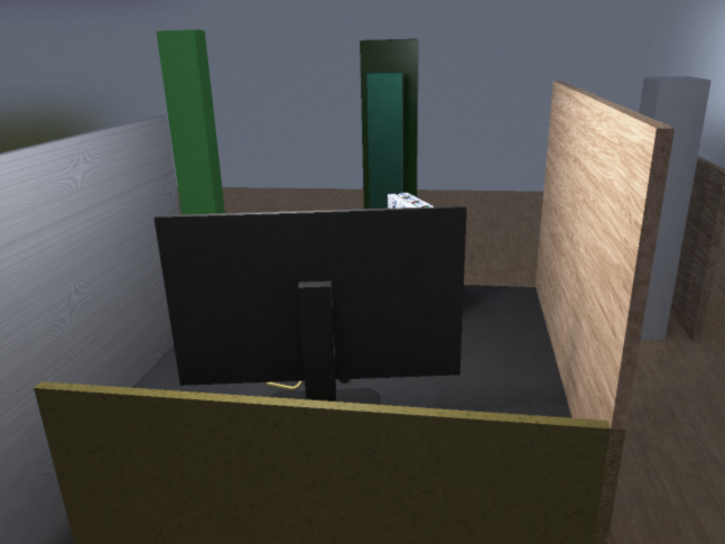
Between the spot at pixel (423, 352) and the spot at pixel (95, 176), the one that comes first in depth is the spot at pixel (423, 352).
The camera sees the monitor at pixel (315, 296) at a depth of 1017 mm.
From the camera's viewpoint, the closer of the spot at pixel (453, 374) and the spot at pixel (155, 407) is the spot at pixel (155, 407).
From the lens, the spot at pixel (281, 362) is about 1089 mm away.
The distance between the lens and the spot at pixel (431, 369) is 1104 mm.
